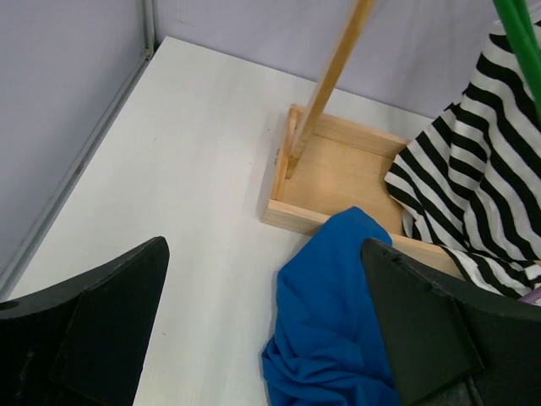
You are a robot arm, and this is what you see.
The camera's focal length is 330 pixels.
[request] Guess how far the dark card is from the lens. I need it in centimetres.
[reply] I can't spot any dark card.
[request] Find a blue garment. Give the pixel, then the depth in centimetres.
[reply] [337, 320], 45.3 centimetres
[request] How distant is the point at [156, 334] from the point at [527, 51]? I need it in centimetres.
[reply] The actual distance between the point at [527, 51] and the point at [156, 334] is close to 45.1 centimetres.
